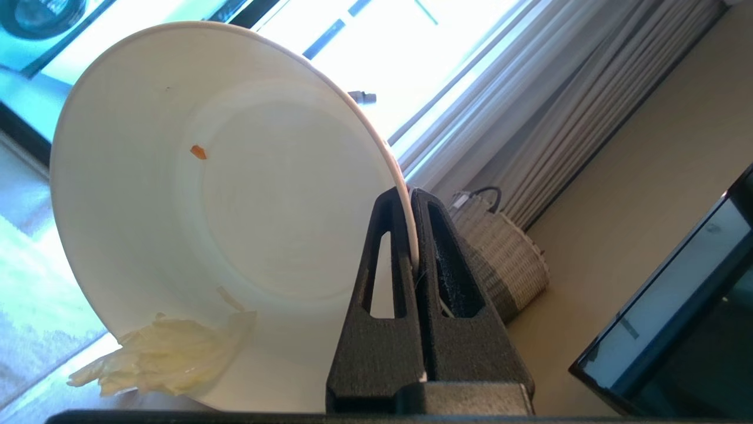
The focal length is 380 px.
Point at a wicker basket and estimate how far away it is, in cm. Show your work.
Position in the image: (506, 257)
Opposite edges: (461, 192), (531, 300)
Size in the image = √((531 − 461)² + (300 − 192)²) = 129 px
Actual size ≈ 43.5 cm
Depth = focal length × actual size / size in the image = 380 × 43.5 / 129 = 128.1 cm
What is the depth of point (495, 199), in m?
1.31
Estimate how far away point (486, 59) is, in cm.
169.3
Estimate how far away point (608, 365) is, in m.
0.79
